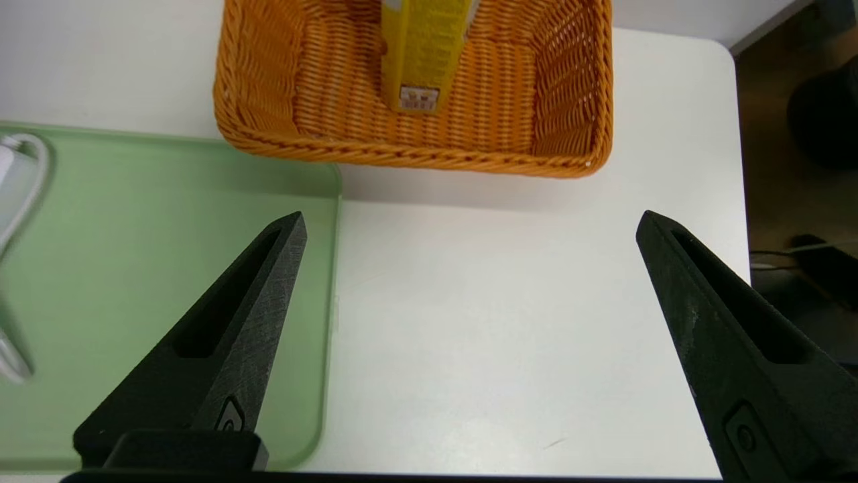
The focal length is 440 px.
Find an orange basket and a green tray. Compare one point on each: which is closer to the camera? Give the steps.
Orange basket: pixel (415, 151), depth ~ 31.6 cm
Green tray: pixel (135, 268), depth ~ 35.9 cm
Compare the depths: 31.6 < 35.9
Answer: orange basket
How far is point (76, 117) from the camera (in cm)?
37.4
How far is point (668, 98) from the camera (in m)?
0.46
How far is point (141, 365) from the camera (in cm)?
7.0
